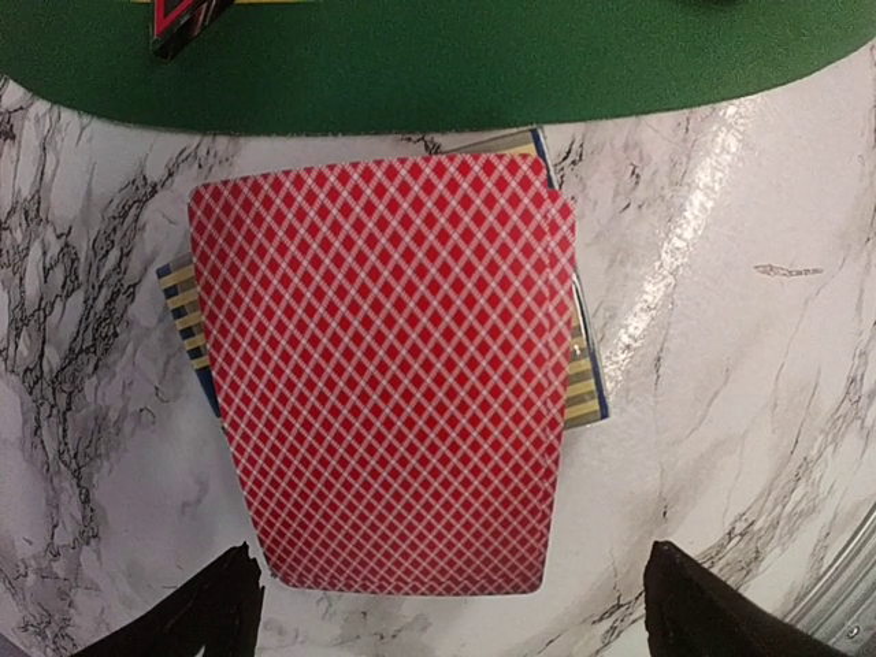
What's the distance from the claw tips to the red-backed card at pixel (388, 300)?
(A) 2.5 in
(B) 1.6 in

A

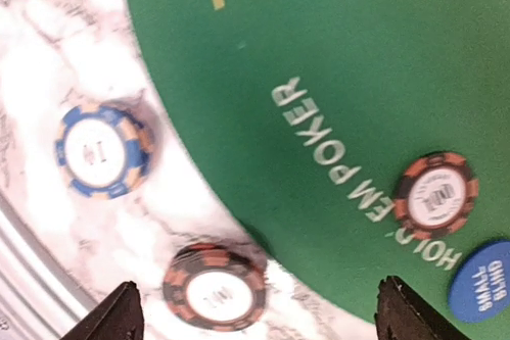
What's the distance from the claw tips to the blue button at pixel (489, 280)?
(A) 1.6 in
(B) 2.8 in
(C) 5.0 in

C

